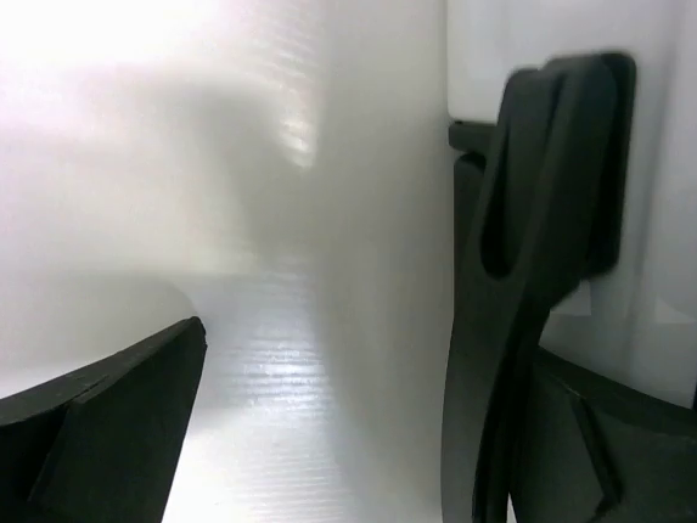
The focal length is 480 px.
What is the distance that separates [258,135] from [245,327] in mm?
60

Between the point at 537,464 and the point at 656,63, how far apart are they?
80mm

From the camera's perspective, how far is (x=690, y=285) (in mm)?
80

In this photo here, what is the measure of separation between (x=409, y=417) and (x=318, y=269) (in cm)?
7.9

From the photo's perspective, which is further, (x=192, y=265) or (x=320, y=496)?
(x=320, y=496)

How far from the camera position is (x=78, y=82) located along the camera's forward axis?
0.386 ft

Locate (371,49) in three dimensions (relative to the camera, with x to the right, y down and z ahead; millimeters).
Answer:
(7, -62, 141)

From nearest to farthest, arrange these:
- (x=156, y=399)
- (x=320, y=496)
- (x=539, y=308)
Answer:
(x=539, y=308) < (x=156, y=399) < (x=320, y=496)

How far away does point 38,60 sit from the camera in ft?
0.372

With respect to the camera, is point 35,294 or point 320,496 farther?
point 320,496

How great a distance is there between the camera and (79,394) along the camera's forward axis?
3.47 inches

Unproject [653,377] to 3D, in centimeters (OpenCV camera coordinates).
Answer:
(5.8, 2.2, 8.7)

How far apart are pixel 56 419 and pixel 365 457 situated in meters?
0.135

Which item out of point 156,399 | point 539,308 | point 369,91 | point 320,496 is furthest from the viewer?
point 320,496

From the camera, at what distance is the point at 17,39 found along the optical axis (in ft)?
0.364

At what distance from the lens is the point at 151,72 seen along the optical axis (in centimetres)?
12.3

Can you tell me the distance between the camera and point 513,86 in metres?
0.093

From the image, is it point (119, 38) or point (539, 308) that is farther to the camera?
point (119, 38)

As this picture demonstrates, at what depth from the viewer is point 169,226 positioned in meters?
0.135

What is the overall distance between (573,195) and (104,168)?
0.367ft

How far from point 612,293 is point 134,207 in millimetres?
119

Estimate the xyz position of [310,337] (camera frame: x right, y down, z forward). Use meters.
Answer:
(-0.013, 0.026, 0.163)

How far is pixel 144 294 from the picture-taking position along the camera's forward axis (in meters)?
0.138
